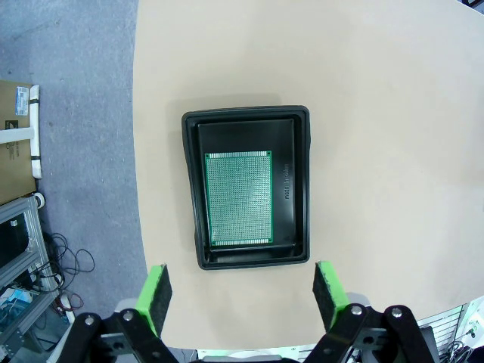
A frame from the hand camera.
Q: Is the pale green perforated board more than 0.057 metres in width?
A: Yes
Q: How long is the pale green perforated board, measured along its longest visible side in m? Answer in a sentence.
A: Along its longest axis, the pale green perforated board measures 0.117 metres.
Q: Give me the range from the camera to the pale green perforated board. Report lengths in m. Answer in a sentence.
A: The picture puts the pale green perforated board at a depth of 0.325 metres.
